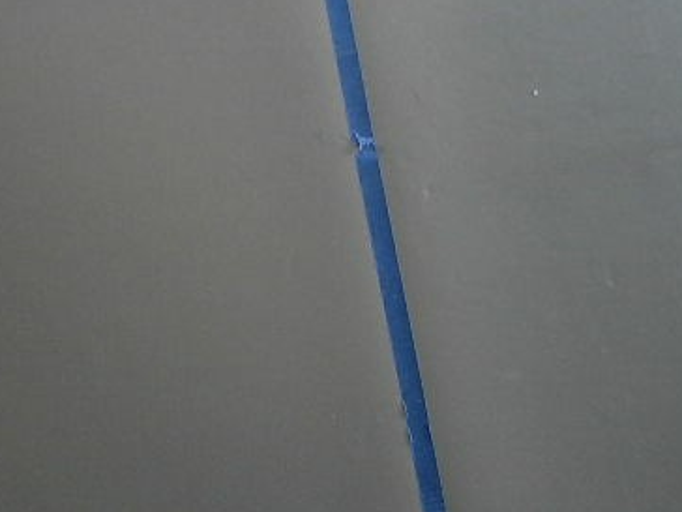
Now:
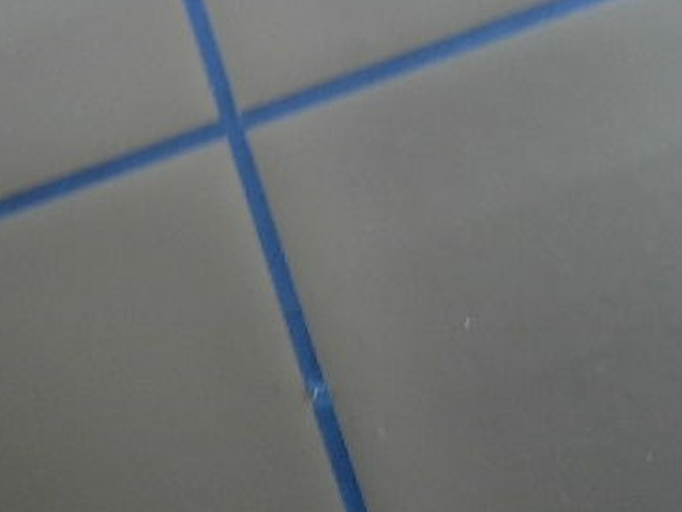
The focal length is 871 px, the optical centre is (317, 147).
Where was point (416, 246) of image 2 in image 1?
[493, 3]
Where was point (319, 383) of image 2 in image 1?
[366, 135]
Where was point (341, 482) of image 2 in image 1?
[376, 240]
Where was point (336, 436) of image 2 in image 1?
[377, 192]
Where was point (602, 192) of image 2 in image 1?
out of view
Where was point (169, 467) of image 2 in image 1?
[195, 203]
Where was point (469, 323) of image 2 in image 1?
[537, 92]
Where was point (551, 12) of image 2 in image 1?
out of view
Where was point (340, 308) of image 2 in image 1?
[399, 59]
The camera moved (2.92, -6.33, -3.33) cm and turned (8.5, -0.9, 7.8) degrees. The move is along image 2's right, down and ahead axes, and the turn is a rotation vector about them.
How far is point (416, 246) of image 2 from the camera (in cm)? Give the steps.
Same point in image 1: (493, 3)
Lens distortion: small
Without the rotation = (493, 3) rotated by (-8.5, 0.9, -7.8) degrees = (492, 110)
Shift in y = 110 − 246 = -136 px
Pixels from centre = 110 − 147 = -37 px
Depth = (focal length × move down − pixels from centre × move ahead) / shift = (871 × (-6.33) − (-37) × (-3.33)) / (-136) = (-5513.43 − 123.21) / (-136) = -5636.64 / (-136) = 41.4 cm
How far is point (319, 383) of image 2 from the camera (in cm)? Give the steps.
Same point in image 1: (366, 135)
Lens distortion: small
Without the rotation = (366, 135) rotated by (-8.5, 0.9, -7.8) degrees = (387, 257)
Shift in y = 257 − 383 = -126 px
Pixels from centre = 257 − 147 = 110 px
Depth = (focal length × move down − pixels from centre × move ahead) / shift = (871 × (-6.33) − 110 × (-3.33)) / (-126) = (-5513.43 − (-366.3)) / (-126) = -5147.13 / (-126) = 40.9 cm
